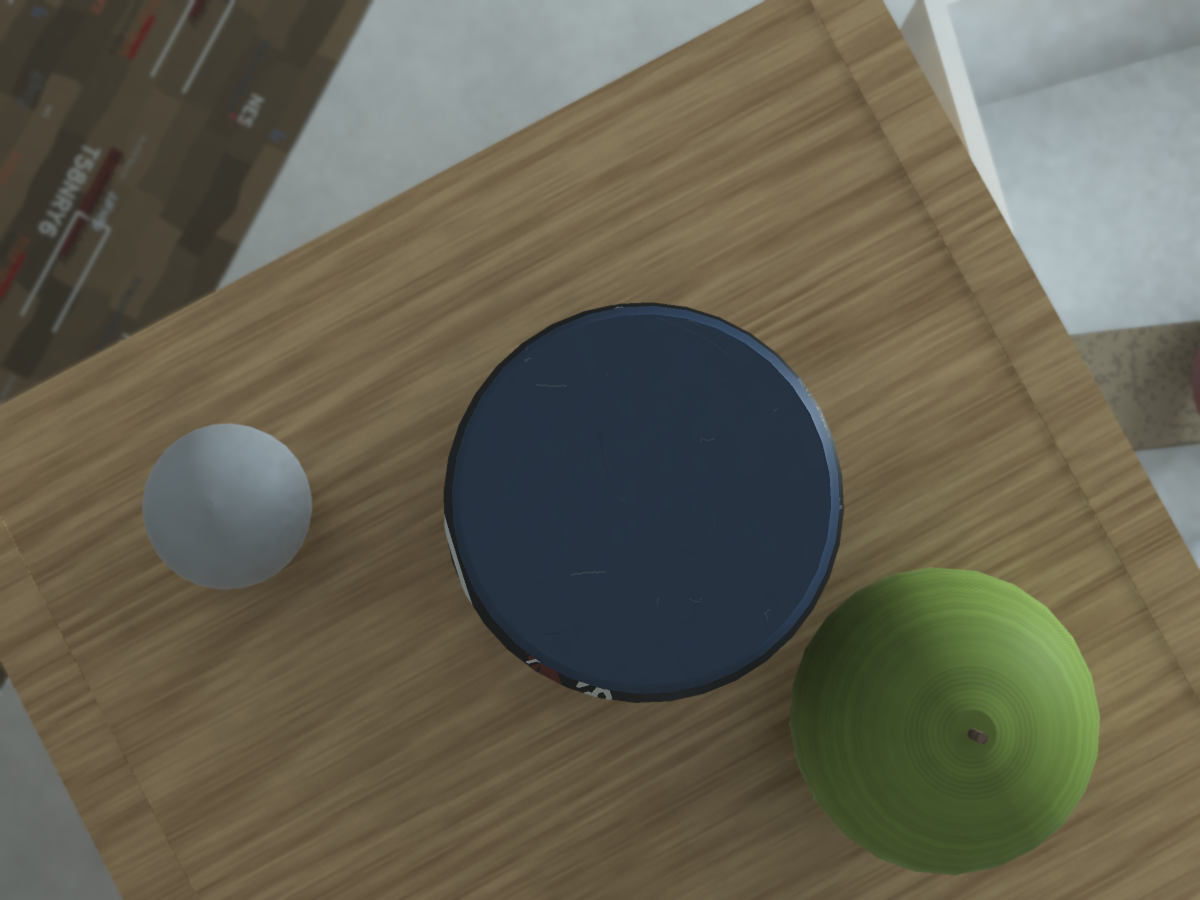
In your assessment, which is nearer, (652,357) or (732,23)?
(652,357)

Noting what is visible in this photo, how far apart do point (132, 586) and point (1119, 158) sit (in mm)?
603

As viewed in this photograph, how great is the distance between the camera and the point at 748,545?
0.344 metres

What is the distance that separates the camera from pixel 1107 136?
87.6cm

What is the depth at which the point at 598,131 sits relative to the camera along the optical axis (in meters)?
0.467

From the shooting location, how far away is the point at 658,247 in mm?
465

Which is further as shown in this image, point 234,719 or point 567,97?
point 567,97

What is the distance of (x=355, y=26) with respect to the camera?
1.690 metres

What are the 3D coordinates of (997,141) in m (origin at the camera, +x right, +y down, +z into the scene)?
(0.205, -0.159, 0.876)

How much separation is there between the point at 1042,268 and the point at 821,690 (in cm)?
52.0

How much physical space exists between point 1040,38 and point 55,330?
1.171 metres

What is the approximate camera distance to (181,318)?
464 millimetres

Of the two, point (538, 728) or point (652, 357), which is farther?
point (538, 728)

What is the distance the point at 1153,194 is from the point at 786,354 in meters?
0.485

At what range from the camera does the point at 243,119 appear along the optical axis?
5.527 ft

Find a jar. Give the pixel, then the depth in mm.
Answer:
(643,502), 345 mm

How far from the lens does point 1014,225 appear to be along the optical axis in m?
0.874

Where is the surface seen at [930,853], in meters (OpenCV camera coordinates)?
(0.078, 0.095, 0.399)
